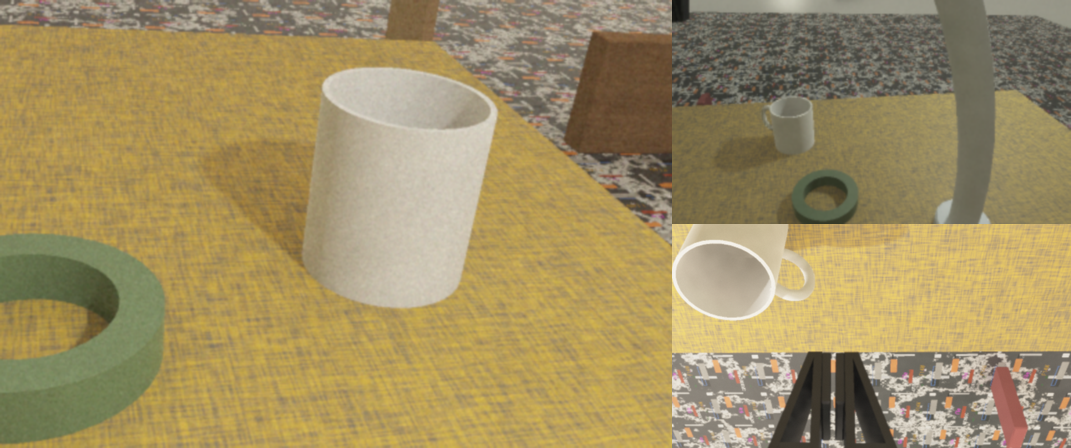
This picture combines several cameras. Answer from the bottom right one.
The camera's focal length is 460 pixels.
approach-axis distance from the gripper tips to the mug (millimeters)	270
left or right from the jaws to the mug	left
